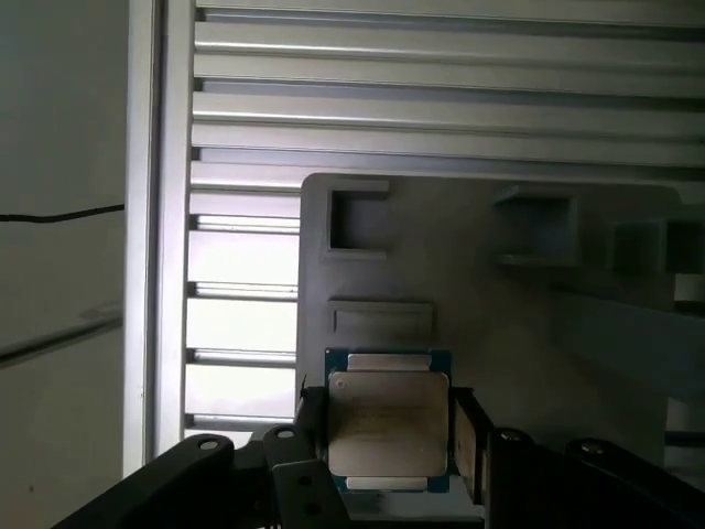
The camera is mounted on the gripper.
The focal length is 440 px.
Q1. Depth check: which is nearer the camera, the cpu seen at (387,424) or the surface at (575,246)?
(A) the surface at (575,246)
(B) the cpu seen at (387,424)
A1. B

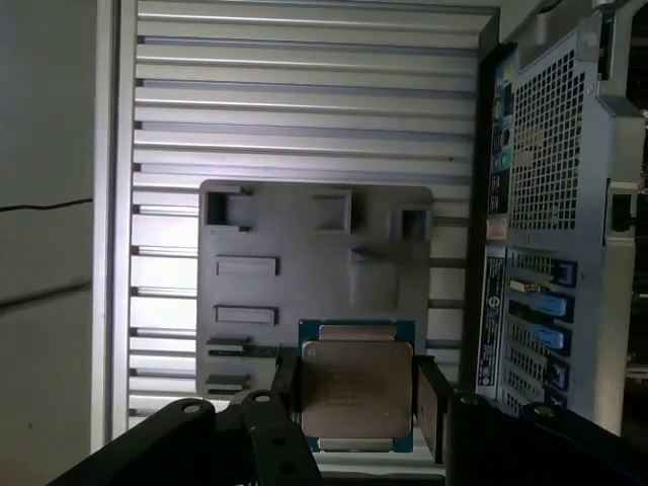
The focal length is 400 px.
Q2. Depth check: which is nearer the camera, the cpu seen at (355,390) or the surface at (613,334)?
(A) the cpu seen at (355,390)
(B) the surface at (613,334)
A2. A

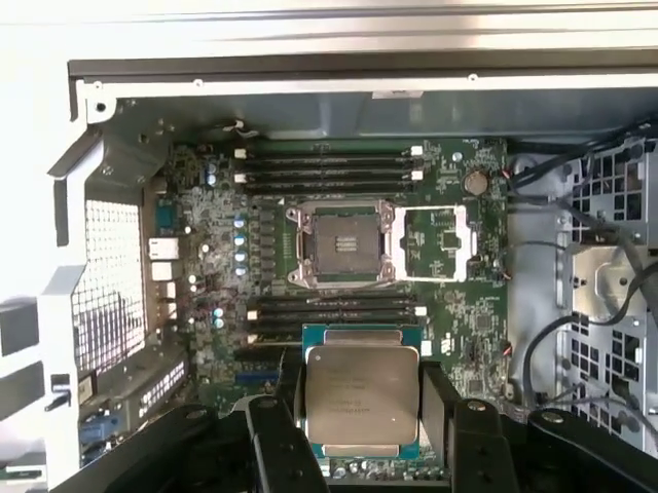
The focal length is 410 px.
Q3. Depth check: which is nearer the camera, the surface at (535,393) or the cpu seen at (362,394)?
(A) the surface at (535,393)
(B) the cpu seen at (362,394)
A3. B

